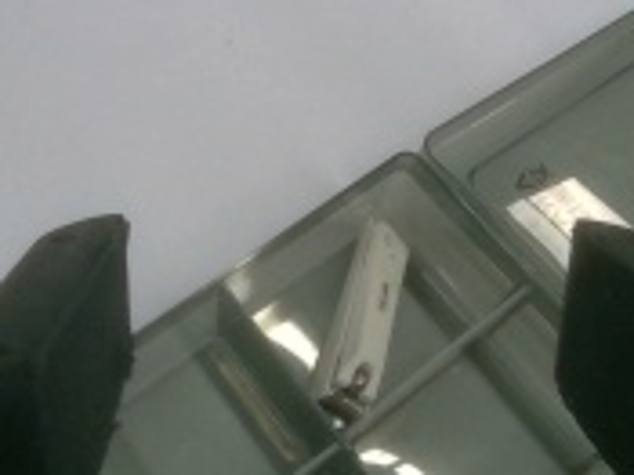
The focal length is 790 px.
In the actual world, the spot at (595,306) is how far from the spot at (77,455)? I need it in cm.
Looks like 5.9 cm.

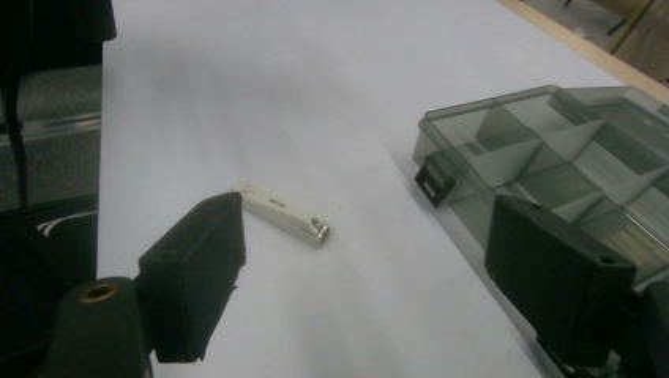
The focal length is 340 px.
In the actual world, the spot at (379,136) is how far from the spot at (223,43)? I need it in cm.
Looks like 19.7 cm.

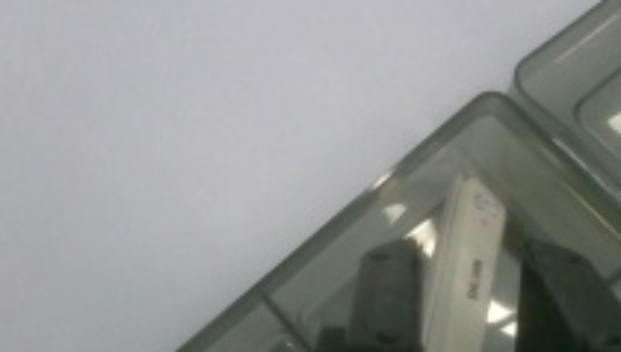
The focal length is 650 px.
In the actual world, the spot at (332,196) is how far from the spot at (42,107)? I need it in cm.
Looks like 8.5 cm.

